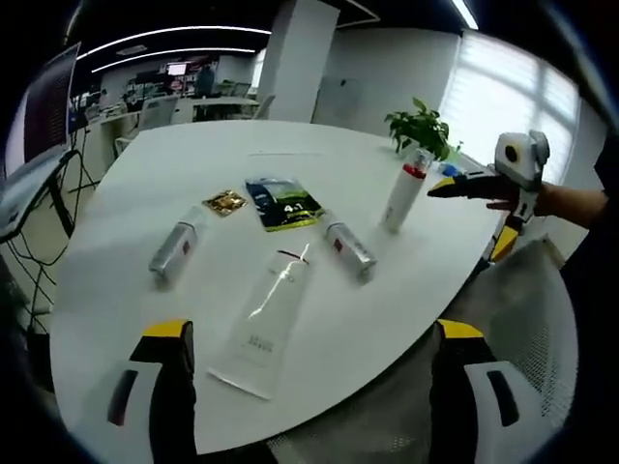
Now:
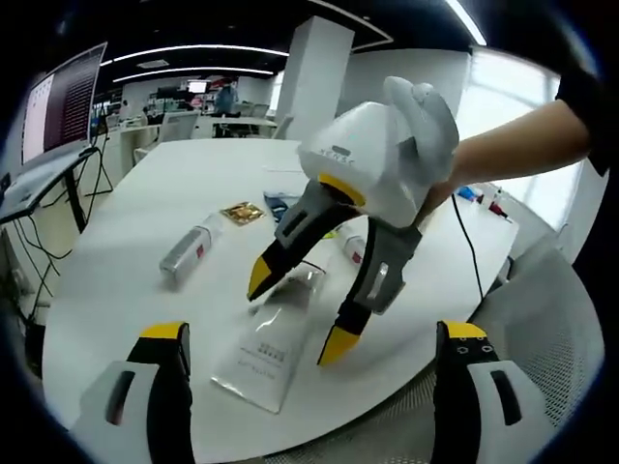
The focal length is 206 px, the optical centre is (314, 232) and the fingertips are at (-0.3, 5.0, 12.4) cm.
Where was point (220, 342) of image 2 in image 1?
[213, 335]
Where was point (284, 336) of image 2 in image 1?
[272, 328]
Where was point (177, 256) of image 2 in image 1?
[166, 255]
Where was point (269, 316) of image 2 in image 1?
[256, 309]
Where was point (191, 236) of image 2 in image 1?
[176, 233]
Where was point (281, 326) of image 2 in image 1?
[268, 318]
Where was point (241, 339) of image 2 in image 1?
[232, 332]
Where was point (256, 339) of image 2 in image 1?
[246, 332]
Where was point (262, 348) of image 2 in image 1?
[252, 340]
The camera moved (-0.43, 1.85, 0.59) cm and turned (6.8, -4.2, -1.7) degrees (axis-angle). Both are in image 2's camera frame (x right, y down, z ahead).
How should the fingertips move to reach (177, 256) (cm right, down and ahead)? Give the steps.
In image 1: (166, 255)
Lens distortion: significant, but it mostly cancels in the depth
Without the rotation = (166, 255) rotated by (-6.8, 4.2, 1.7) degrees = (184, 274)
Parallax in y = 274 - 256 = 18 px
Pixels from centre = 274 - 232 = 42 px
Depth = (focal length * move down - pixels from centre * move ahead) / parallax = (206 * 1.85 - 42 * 0.59) / 18 = (381.1 - 24.78) / 18 = 356.32 / 18 = 19.8 cm
Right of the camera ≈ -15.7 cm
Down from the camera ≈ 2.8 cm
Offset = (right, down, depth) - fingertips = (-15.7, 2.8, 19.8) - (-0.3, 5.0, 12.4) = (-15.4, -2.2, 7.4) cm
Between the fingers? no
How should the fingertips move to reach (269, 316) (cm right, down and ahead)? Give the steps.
In image 1: (256, 309)
Lens distortion: small
Without the rotation = (256, 309) rotated by (-6.8, 4.2, 1.7) degrees = (267, 335)
Parallax in y = 335 - 316 = 19 px
Pixels from centre = 335 - 232 = 103 px
Depth = (focal length * move down - pixels from centre * move ahead) / parallax = (206 * 1.85 - 103 * 0.59) / 19 = (381.1 - 60.77) / 19 = 320.33 / 19 = 16.9 cm
Right of the camera ≈ -3.9 cm
Down from the camera ≈ 7.4 cm
Offset = (right, down, depth) - fingertips = (-3.9, 7.4, 16.9) - (-0.3, 5.0, 12.4) = (-3.6, 2.4, 4.5) cm
Between the fingers? no
